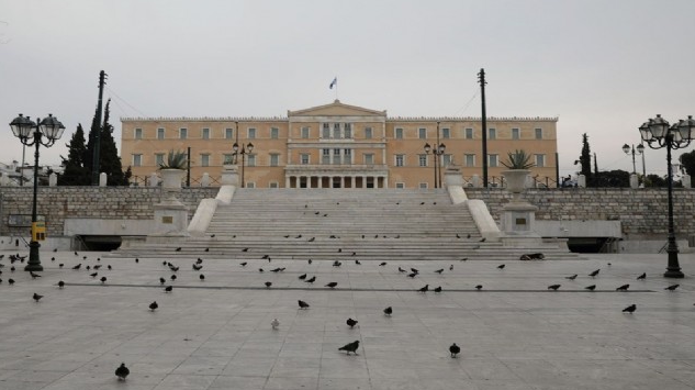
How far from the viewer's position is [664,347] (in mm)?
4988

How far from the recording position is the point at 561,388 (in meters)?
3.71

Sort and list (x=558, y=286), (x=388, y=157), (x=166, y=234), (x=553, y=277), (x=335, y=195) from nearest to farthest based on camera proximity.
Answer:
(x=558, y=286), (x=553, y=277), (x=166, y=234), (x=335, y=195), (x=388, y=157)

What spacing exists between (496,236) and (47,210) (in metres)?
25.0

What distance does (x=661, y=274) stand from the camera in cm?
1214

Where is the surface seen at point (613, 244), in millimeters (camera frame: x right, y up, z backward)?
(12747, -2369, -23727)

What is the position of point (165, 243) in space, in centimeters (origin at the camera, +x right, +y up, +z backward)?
(-666, -176, -1789)

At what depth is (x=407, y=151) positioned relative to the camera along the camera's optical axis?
69.0m

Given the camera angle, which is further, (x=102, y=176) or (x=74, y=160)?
(x=74, y=160)

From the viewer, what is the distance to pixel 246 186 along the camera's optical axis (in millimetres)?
66363

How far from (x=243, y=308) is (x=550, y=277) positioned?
24.7 ft

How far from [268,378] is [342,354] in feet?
3.10

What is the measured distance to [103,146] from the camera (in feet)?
135

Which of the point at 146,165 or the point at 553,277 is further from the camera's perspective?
the point at 146,165

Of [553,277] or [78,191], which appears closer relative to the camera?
[553,277]

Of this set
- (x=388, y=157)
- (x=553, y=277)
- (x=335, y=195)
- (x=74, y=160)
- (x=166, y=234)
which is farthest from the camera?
(x=388, y=157)

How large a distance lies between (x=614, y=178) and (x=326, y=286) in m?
72.6

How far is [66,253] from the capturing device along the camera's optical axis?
19.0 m

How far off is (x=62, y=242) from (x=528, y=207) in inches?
818

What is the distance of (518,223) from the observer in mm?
18583

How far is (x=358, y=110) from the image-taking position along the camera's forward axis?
229ft

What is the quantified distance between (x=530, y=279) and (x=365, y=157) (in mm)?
58161

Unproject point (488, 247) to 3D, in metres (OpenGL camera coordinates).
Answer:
(4.92, -1.84, -17.27)
